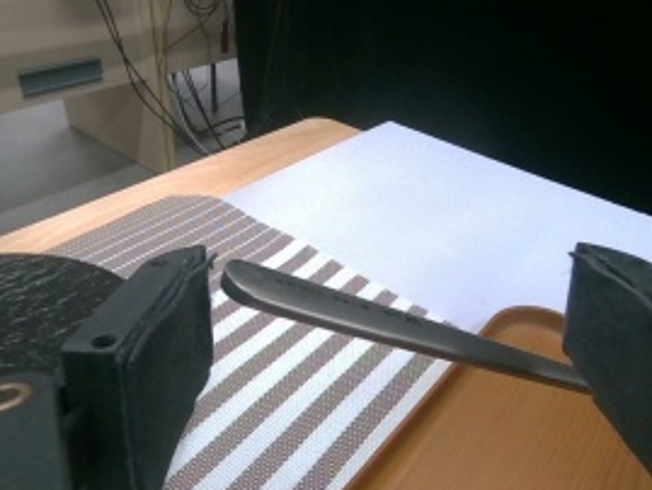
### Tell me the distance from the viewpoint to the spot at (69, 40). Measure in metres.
1.287

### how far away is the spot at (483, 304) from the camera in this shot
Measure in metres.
0.343

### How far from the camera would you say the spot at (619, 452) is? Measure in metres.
0.253

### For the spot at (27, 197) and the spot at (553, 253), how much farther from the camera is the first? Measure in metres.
1.121

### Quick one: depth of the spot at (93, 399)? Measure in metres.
0.064

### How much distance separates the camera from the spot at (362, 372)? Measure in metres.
0.289

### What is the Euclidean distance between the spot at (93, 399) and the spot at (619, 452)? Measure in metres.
0.268

